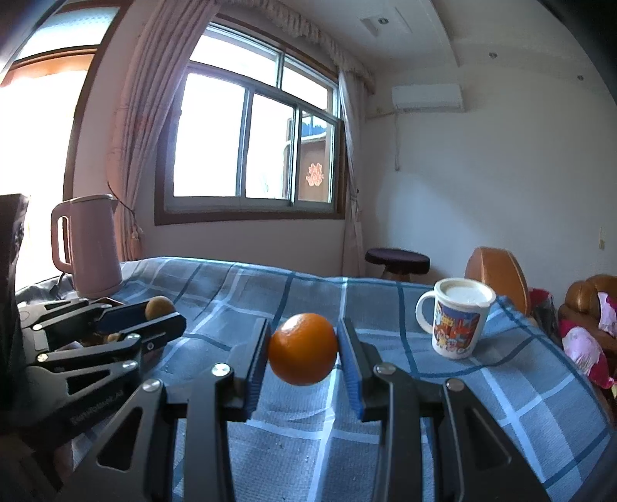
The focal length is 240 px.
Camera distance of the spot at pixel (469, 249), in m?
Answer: 1.890 meters from the camera.
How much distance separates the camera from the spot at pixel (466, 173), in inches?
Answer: 69.7 inches, roughly.
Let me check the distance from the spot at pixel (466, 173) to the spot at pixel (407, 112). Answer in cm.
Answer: Close to 93.4 centimeters.
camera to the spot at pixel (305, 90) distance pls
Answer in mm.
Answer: 1880 millimeters, roughly.
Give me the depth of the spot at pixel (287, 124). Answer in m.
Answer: Somewhere near 1.779 meters.
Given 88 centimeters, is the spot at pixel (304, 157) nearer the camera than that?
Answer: no
